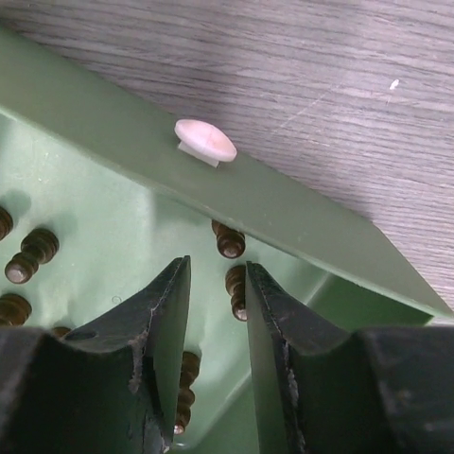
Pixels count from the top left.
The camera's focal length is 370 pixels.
> How long would the small white nub @ <205, 142> be if I held it up to a ruler? Tell me briefly.
2.0 centimeters.
> Which is closest to the camera between the square green plastic tray and the small white nub @ <205, 142>? Answer in a sentence.
It's the square green plastic tray.
> I'm about to grab the small white nub @ <205, 142>. How wide is it? Tell me briefly.
1.1 centimeters, roughly.
